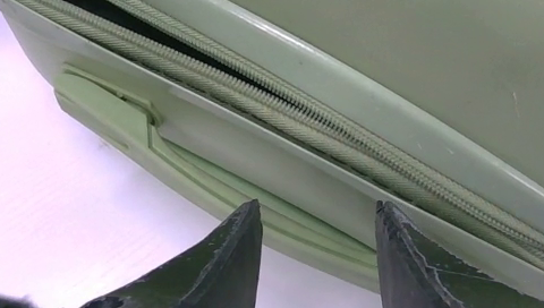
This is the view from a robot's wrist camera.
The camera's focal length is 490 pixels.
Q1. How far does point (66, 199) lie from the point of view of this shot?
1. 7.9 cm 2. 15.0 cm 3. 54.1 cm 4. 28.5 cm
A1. 4

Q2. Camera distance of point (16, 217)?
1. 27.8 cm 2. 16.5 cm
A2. 1

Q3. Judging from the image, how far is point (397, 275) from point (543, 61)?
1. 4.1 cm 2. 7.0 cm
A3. 2

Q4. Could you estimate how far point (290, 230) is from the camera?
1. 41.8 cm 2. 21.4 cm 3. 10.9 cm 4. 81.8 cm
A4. 2

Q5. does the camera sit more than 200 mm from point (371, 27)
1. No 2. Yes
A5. 1

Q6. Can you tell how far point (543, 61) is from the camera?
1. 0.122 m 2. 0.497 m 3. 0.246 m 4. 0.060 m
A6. 1

